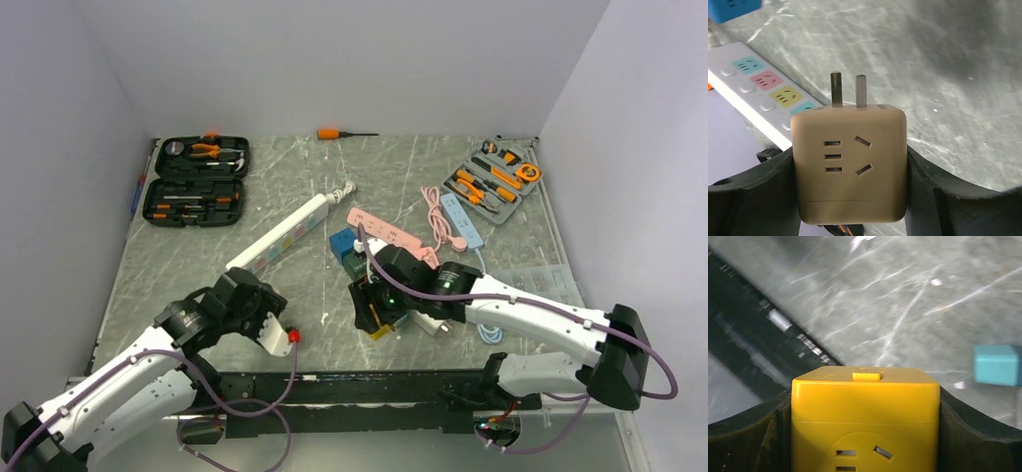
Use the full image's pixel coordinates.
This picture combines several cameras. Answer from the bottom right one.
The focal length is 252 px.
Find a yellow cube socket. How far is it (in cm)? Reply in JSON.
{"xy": [864, 436], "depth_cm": 9.1}
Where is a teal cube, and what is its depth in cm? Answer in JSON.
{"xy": [1003, 364], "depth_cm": 20.1}
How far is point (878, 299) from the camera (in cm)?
25.9
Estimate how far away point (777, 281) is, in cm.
28.7
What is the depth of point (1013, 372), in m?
0.20
